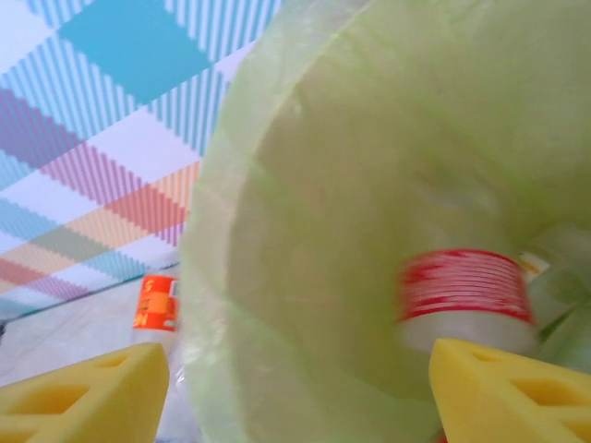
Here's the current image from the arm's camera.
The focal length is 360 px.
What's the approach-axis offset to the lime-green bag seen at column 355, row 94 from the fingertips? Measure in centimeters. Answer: 12.1
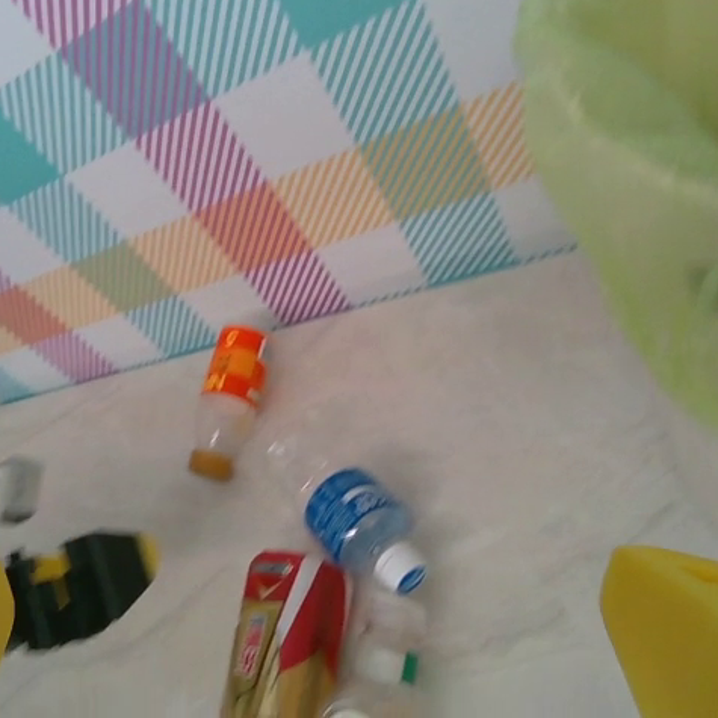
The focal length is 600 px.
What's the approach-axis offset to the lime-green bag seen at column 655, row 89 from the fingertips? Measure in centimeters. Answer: 12.1
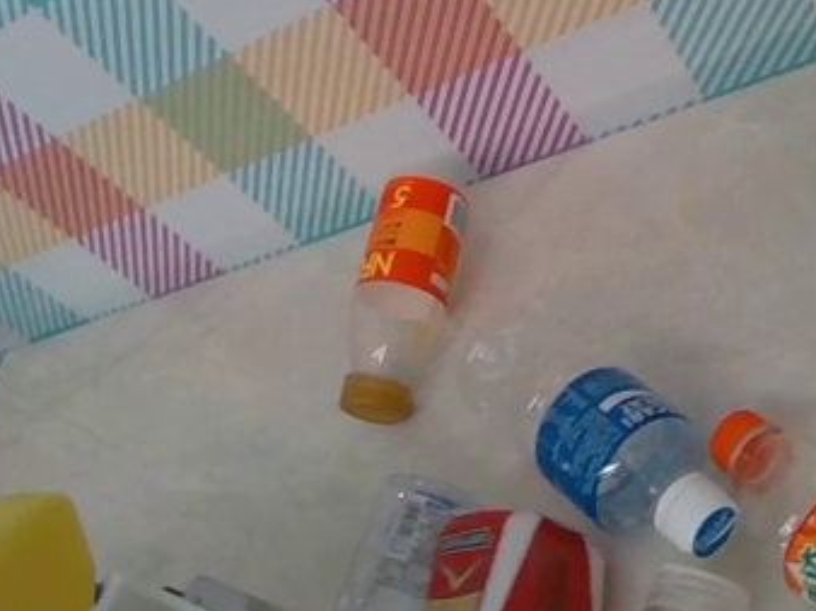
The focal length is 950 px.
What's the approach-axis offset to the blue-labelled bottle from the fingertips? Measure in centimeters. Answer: 24.9
